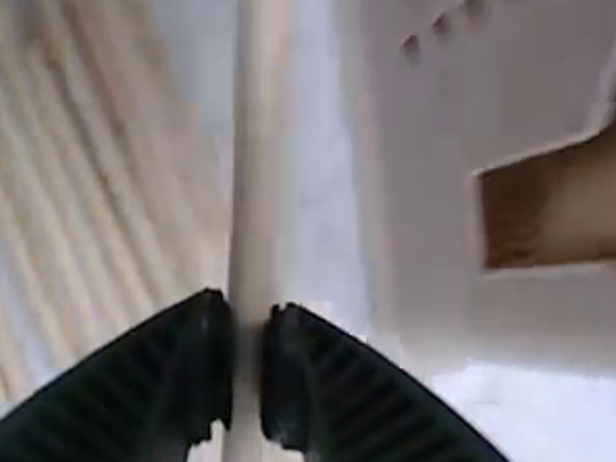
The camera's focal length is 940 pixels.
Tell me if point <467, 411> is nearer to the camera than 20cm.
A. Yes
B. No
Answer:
B.
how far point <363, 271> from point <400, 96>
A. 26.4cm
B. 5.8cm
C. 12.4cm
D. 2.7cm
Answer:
B.
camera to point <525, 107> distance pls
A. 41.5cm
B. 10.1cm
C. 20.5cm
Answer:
C.
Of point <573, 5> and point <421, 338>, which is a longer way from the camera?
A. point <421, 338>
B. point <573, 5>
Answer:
A.
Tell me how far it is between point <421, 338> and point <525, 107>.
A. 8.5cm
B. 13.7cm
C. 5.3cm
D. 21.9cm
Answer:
A.
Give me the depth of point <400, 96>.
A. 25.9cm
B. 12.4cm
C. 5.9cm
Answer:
A.
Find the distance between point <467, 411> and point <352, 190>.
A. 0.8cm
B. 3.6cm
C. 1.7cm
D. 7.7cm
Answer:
D.
